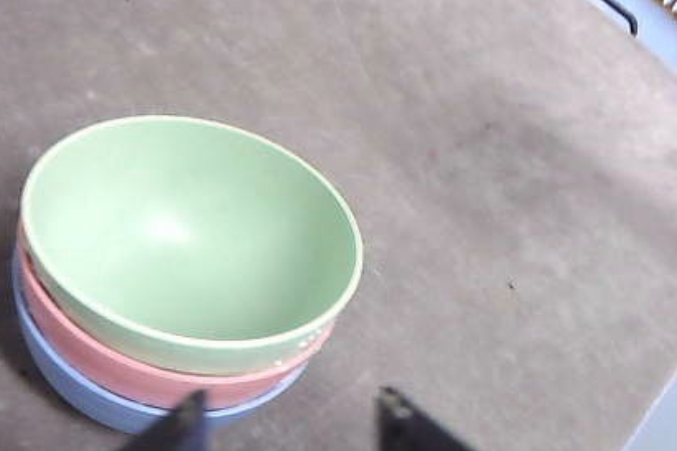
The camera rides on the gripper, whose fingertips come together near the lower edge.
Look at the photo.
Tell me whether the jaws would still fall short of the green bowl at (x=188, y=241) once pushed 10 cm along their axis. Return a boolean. True
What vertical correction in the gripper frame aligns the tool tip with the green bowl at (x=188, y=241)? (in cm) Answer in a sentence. The gripper's vertical error to the green bowl at (x=188, y=241), expressed in its own frame, is 6.5 cm down.
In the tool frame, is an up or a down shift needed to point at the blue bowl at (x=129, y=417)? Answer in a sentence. For pointing at the blue bowl at (x=129, y=417), the required vertical shift in the gripper frame is down.
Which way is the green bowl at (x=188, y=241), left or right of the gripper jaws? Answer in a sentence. With the gripper as reference, the green bowl at (x=188, y=241) sits to the left.
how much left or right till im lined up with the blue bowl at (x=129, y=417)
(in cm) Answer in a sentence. The horizontal offset in the image from the tool tip to the blue bowl at (x=129, y=417) is 7.2 cm left.
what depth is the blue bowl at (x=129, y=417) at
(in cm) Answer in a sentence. In camera coordinates, the blue bowl at (x=129, y=417) has a depth of 32.2 cm.
